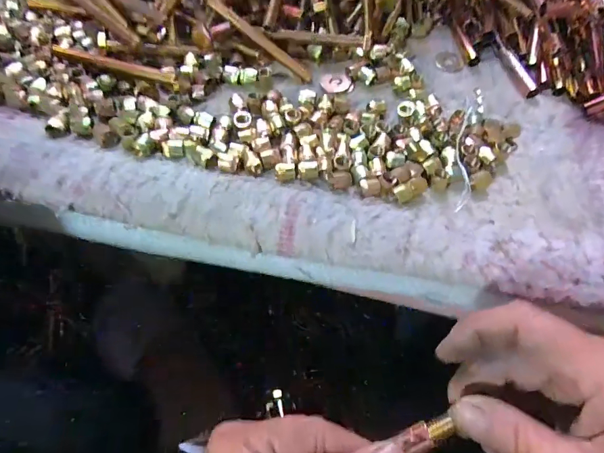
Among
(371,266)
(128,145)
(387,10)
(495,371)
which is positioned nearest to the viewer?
(495,371)

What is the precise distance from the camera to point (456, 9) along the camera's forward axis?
1.238ft

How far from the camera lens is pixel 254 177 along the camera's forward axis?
0.28 m

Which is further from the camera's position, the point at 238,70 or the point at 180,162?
the point at 238,70

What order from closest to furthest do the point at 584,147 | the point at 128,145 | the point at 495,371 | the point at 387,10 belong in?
1. the point at 495,371
2. the point at 128,145
3. the point at 584,147
4. the point at 387,10

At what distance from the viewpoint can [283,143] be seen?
291mm

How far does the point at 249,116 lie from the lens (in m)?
0.30

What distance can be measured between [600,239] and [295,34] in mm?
272

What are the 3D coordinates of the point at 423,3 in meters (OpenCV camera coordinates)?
(0.110, -0.201, 0.375)

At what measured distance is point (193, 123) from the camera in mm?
295

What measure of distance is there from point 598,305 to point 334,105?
0.21 meters

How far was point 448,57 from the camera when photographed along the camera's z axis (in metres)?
0.36

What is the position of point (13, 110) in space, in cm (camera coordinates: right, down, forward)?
(-19.9, -8.0, 29.5)

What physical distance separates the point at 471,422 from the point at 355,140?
0.623ft

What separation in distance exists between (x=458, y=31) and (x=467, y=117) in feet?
0.36

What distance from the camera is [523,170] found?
11.74 inches

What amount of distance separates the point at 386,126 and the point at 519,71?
0.457 ft

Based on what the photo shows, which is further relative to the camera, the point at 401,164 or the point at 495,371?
the point at 401,164

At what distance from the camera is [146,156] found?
0.28m

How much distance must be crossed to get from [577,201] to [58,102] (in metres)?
0.37

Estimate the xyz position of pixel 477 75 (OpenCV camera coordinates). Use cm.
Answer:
(15.0, -12.9, 35.2)

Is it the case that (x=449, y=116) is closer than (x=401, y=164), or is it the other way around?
(x=401, y=164)

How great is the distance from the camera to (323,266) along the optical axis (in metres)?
0.26
